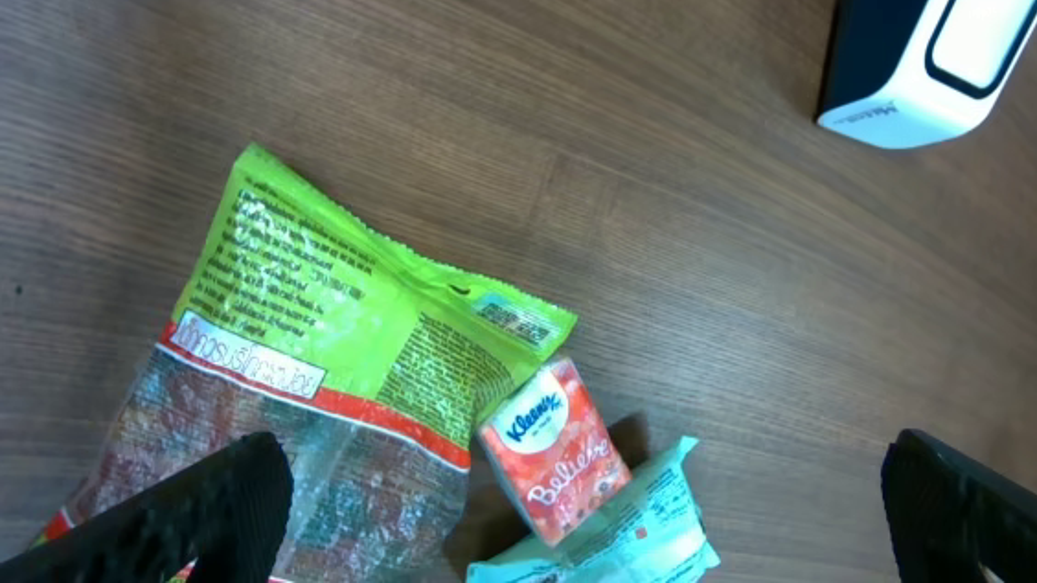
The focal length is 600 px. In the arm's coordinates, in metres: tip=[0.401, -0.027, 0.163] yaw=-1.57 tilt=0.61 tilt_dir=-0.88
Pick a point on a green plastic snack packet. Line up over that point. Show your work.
Green plastic snack packet: at (341, 344)
Going straight down, the gripper lands at: (408, 318)
Offset right in the image: about -0.022 m
Offset up in the image: about -0.008 m
Image right, in the arm's axes = (cos(yaw), sin(yaw)) = (cos(-1.57), sin(-1.57)) = (0.001, -1.000)
Image up, in the arm's axes = (-sin(yaw), cos(yaw)) = (1.000, 0.001)
Move = offset right * image right + offset up * image up = -0.022 * (0.001, -1.000) + (-0.008) * (1.000, 0.001) = (-0.008, 0.022) m
New position = tip + move = (0.401, -0.027) + (-0.008, 0.022) = (0.393, -0.005) m
Distance to move = sqrt((-0.008)^2 + 0.022^2) = 0.023 m
Already lined up (within 0.02 m)? 0.023 >= 0.02, so no
